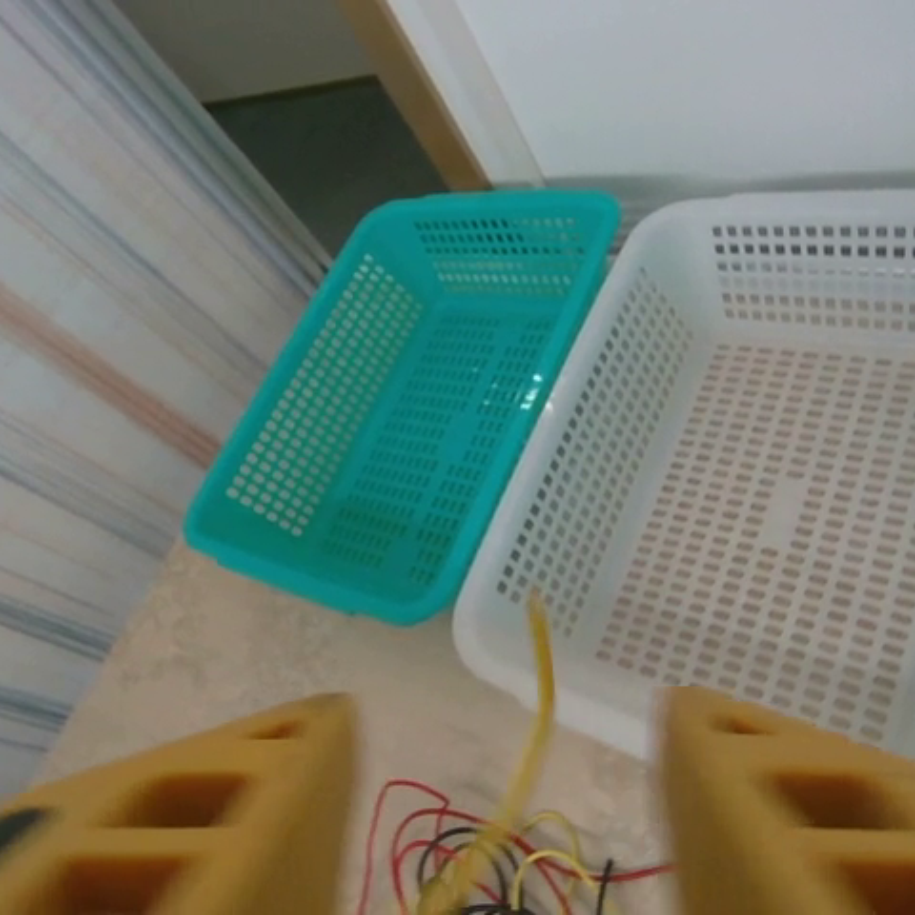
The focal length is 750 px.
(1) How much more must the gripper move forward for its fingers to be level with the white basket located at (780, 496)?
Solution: 354 millimeters
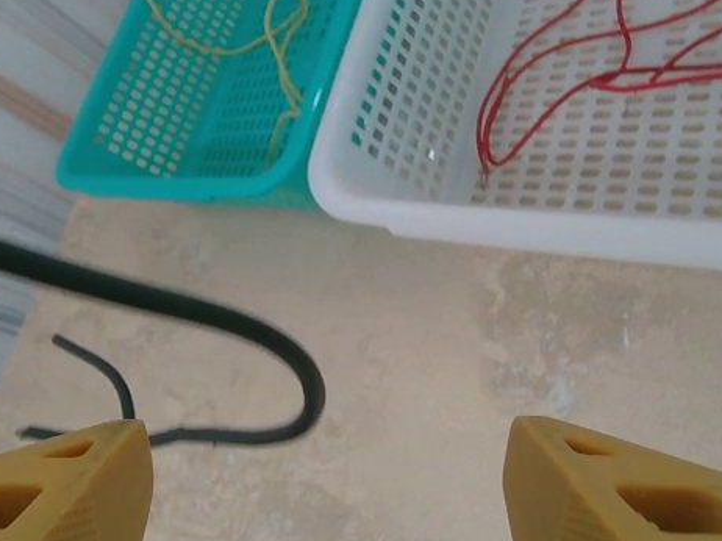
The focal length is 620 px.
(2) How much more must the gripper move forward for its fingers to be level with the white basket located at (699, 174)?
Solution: 226 millimeters
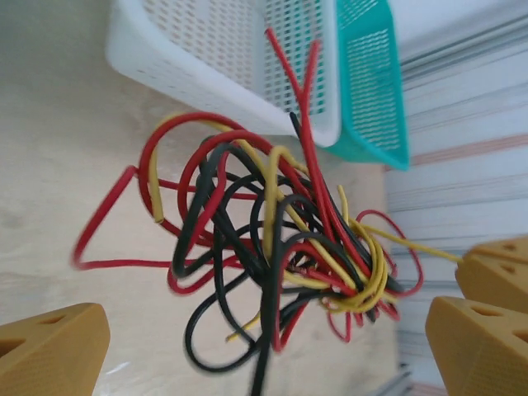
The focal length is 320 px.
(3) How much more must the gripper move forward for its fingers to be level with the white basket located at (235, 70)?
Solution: 357 millimeters
